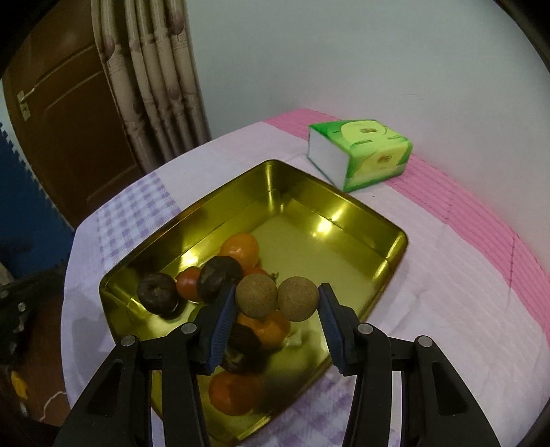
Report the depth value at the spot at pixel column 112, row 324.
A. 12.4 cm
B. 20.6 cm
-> A.
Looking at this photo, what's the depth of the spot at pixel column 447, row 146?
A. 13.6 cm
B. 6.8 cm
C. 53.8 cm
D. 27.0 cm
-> D.
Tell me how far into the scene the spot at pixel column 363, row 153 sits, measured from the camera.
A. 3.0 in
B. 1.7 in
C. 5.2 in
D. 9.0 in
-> D.
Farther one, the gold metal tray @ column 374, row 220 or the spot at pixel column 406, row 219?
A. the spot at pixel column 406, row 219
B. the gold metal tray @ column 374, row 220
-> A.
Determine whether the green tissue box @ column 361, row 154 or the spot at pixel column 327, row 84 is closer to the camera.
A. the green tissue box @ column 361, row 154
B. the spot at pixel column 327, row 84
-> A.
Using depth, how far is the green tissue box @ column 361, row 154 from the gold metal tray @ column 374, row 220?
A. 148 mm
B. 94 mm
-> B.
